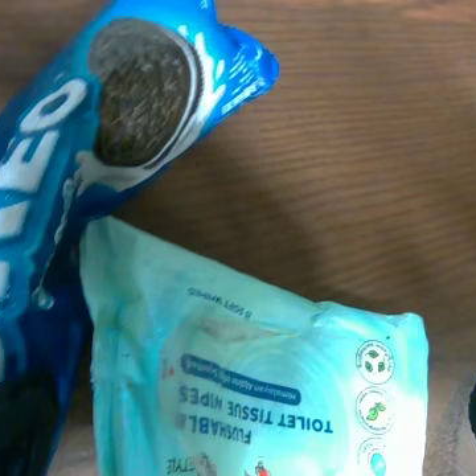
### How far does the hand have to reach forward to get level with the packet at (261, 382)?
2.1 centimetres

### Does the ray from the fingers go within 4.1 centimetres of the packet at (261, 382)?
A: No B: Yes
B

